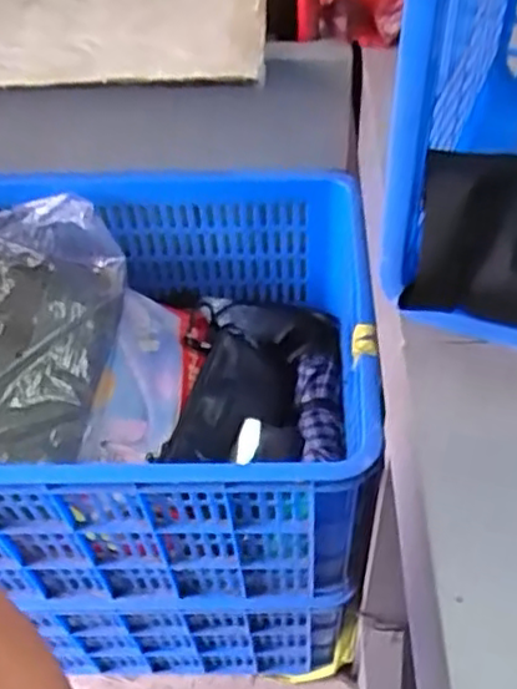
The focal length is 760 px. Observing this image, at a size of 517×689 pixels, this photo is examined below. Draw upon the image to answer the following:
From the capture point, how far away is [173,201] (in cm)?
91.2

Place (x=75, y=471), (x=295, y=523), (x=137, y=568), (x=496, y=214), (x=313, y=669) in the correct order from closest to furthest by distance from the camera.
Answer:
(x=496, y=214), (x=75, y=471), (x=295, y=523), (x=137, y=568), (x=313, y=669)

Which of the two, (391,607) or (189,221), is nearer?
(391,607)

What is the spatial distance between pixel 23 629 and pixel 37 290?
0.541m

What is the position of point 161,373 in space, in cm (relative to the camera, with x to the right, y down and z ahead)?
(-11.7, 3.6, 92.5)

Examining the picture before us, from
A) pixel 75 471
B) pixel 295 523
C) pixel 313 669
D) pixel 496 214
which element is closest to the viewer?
pixel 496 214

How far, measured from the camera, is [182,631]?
97.6 cm

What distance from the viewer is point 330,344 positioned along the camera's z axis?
1.020 m

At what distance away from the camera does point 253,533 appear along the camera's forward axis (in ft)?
2.442

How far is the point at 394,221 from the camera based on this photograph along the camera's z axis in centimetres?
55.8

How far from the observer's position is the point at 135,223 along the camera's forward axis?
3.108ft

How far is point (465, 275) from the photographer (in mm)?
516

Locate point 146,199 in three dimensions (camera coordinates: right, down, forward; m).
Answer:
(-0.129, -0.165, 0.909)

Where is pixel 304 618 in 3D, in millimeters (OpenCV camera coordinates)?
(59, 355, 946)

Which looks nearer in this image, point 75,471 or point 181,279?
point 75,471

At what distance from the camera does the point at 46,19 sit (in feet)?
2.757

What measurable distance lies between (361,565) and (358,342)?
0.883ft

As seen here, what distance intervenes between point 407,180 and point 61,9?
1.666ft

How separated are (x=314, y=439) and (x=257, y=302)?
23.4cm

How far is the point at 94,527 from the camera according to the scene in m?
0.745

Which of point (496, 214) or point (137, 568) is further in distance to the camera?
point (137, 568)

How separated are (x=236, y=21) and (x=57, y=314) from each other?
0.365 meters

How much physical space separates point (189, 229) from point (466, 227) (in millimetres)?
501
